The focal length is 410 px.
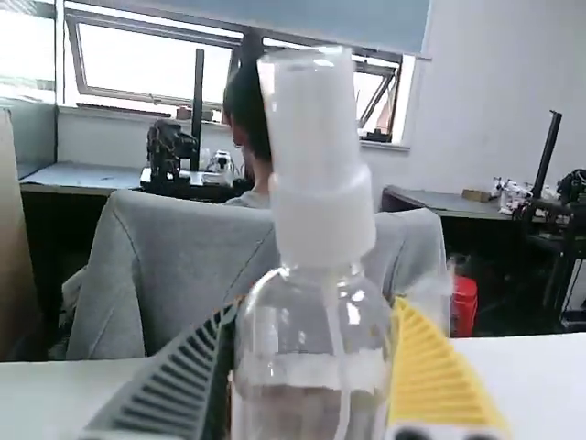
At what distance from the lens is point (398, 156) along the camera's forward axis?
109.55 inches

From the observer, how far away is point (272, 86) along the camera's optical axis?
0.085 meters

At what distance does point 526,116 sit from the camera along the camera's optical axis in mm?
2898

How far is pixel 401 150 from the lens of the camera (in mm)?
2785

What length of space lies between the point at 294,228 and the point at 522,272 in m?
2.453

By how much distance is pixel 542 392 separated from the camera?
49.5 cm

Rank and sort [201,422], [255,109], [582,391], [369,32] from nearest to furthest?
[201,422]
[582,391]
[255,109]
[369,32]

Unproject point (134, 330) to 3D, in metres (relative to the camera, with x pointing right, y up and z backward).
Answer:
(-0.201, -0.135, -0.519)

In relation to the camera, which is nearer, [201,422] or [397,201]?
[201,422]

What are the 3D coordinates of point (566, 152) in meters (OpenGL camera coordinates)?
(1.934, 0.497, -2.950)

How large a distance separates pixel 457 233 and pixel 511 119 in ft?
3.729

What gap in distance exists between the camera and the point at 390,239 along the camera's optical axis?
576 millimetres

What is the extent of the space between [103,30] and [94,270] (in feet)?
6.987

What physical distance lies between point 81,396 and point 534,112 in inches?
128.05

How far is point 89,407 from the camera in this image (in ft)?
1.372

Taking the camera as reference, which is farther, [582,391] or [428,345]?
[582,391]

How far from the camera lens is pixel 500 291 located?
232.8 centimetres

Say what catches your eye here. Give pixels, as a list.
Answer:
- clear bottle [307, 340]
